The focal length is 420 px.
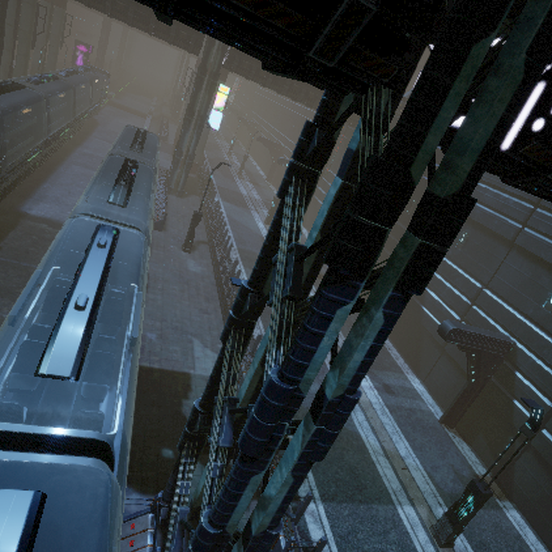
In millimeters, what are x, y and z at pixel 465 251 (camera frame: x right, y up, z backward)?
(9755, 1229, -21297)

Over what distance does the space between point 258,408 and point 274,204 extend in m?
31.6

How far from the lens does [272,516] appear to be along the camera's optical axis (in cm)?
666

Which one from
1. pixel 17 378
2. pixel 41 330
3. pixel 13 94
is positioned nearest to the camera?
pixel 17 378

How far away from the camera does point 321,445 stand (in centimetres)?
606

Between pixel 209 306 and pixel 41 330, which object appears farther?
pixel 209 306

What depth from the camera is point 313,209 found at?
4075 cm

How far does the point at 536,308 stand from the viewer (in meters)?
16.9

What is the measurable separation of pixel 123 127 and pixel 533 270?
52.5 m

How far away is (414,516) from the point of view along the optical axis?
43.4 ft

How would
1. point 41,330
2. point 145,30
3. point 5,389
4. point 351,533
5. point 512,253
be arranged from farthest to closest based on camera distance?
1. point 145,30
2. point 512,253
3. point 351,533
4. point 5,389
5. point 41,330

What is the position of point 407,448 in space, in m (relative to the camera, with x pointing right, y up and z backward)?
(5.25, -6.85, -16.26)

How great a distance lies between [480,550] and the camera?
12972 millimetres

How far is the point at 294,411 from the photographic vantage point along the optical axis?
5.66 meters

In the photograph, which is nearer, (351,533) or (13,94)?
(351,533)

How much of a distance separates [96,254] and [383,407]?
1385 cm

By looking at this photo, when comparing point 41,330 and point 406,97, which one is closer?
point 41,330

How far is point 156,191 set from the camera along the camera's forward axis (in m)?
29.9

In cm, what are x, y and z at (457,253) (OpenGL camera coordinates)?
(955, 119, -2177)

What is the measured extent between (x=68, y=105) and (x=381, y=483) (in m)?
34.2

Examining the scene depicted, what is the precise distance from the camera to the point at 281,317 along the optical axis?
19.9 feet

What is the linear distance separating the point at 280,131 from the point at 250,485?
57.2 meters

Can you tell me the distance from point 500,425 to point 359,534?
8755mm
